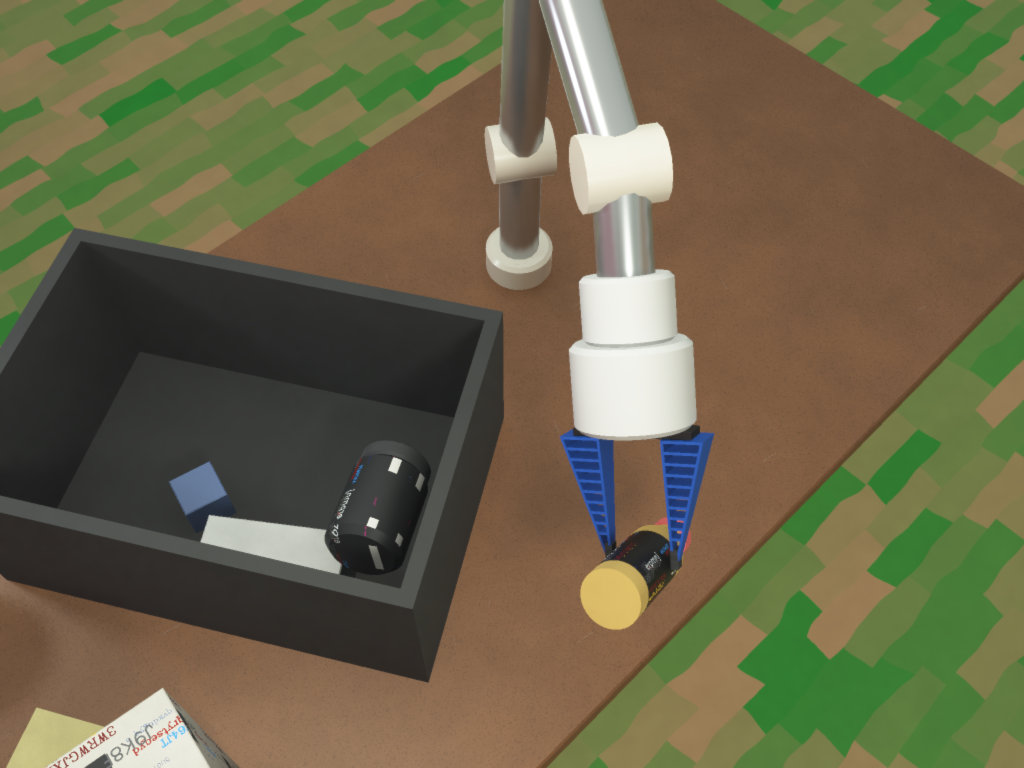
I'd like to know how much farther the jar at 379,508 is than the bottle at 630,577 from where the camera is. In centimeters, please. 12.8 cm
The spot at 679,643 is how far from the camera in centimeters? 167.8 cm
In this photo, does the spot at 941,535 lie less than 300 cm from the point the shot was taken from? yes
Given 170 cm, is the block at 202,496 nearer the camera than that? yes
